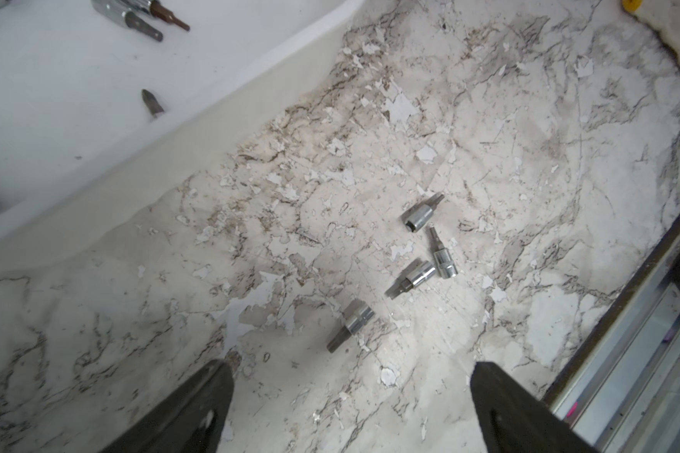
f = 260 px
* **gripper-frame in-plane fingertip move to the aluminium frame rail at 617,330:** right: 20.9 cm / down: 7.1 cm
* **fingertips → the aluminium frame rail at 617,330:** 23.6 cm
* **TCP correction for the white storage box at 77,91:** left: 14.8 cm / up: 8.6 cm
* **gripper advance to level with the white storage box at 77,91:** 9.4 cm
